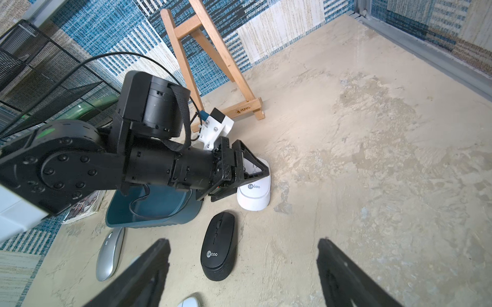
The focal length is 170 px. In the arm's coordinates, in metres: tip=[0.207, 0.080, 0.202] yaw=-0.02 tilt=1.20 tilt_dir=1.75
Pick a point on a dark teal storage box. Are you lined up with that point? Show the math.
Dark teal storage box: pixel (170, 204)
Where the gripper would land, going straight down: (308, 282)
Gap right in the picture ≈ -0.293 m
Gap up in the picture ≈ 0.153 m
Picture right, in the arm's axes = (cos(yaw), sin(yaw)) = (cos(-0.02), sin(-0.02)) = (1.000, -0.020)
Picture up, in the arm's axes = (-sin(yaw), cos(yaw)) = (0.020, 1.000)
Move = gap right × picture right + gap up × picture up = -0.293 × (1.000, -0.020) + 0.153 × (0.020, 1.000) = (-0.290, 0.159) m
New position = tip + move = (0.207, 0.080) + (-0.290, 0.159) = (-0.083, 0.239) m
Length of the move = √((-0.290)² + 0.159²) = 0.331 m
Lined up (within 0.02 m)? 0.331 ≥ 0.02, so no
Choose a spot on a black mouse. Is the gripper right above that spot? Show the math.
Black mouse: pixel (217, 256)
Where the gripper would land, going straight down: (308, 282)
Gap right in the picture ≈ -0.128 m
Gap up in the picture ≈ 0.032 m
Picture right, in the arm's axes = (cos(yaw), sin(yaw)) = (cos(-0.02), sin(-0.02)) = (1.000, -0.020)
Picture up, in the arm's axes = (-sin(yaw), cos(yaw)) = (0.020, 1.000)
Move = gap right × picture right + gap up × picture up = -0.128 × (1.000, -0.020) + 0.032 × (0.020, 1.000) = (-0.127, 0.035) m
New position = tip + move = (0.207, 0.080) + (-0.127, 0.035) = (0.080, 0.115) m
Length of the move = √((-0.127)² + 0.035²) = 0.132 m
Lined up (within 0.02 m)? 0.132 ≥ 0.02, so no
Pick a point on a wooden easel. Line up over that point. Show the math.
Wooden easel: pixel (252, 105)
Where the gripper would land, going straight down: (308, 282)
Gap right in the picture ≈ -0.044 m
Gap up in the picture ≈ 0.300 m
Picture right, in the arm's axes = (cos(yaw), sin(yaw)) = (cos(-0.02), sin(-0.02)) = (1.000, -0.020)
Picture up, in the arm's axes = (-sin(yaw), cos(yaw)) = (0.020, 1.000)
Move = gap right × picture right + gap up × picture up = -0.044 × (1.000, -0.020) + 0.300 × (0.020, 1.000) = (-0.038, 0.301) m
New position = tip + move = (0.207, 0.080) + (-0.038, 0.301) = (0.169, 0.381) m
Length of the move = √((-0.038)² + 0.301²) = 0.303 m
Lined up already (within 0.02 m)? 0.303 ≥ 0.02, so no
